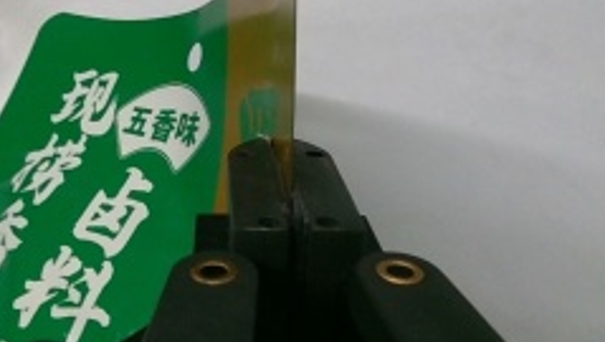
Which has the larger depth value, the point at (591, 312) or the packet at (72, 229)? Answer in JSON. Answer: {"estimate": "packet at (72, 229)"}
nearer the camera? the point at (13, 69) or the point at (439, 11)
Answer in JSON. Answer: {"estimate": "point at (439, 11)"}
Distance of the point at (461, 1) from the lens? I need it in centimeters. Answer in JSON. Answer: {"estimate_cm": 21.5}
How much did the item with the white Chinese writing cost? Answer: The photo shows no price for it, so I can't tell what it cost.
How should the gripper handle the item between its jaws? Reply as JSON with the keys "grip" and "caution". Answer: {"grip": "pinch the flat edge firmly enough that it doesn't slip", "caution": "move slowly and avoid tearing or puncturing the thin packaging"}
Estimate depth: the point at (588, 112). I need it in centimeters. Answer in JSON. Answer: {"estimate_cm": 17.4}
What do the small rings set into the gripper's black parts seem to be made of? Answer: Brass or similar gold-coloured metal
